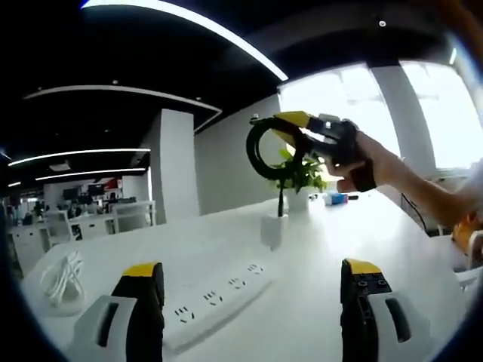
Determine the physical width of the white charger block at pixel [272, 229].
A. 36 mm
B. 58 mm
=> A
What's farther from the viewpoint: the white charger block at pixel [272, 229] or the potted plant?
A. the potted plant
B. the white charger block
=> A
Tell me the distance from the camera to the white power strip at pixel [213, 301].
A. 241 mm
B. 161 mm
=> B
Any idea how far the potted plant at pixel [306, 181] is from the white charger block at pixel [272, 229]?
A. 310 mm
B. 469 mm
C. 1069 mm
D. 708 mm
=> D
